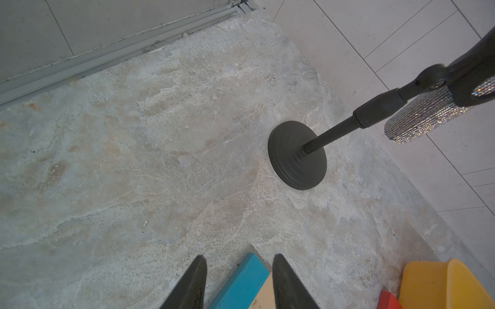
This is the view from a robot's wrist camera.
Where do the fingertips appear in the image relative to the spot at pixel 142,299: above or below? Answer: above
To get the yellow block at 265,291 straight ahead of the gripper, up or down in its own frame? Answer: down
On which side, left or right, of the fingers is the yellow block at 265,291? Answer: right
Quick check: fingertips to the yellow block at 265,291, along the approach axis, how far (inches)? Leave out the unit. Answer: 1.9
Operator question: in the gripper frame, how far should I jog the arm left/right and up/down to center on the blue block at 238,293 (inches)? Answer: left: 0.1, down: 4.3
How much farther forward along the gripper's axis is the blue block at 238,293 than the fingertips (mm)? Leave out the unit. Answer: 42
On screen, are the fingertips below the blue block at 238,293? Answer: no
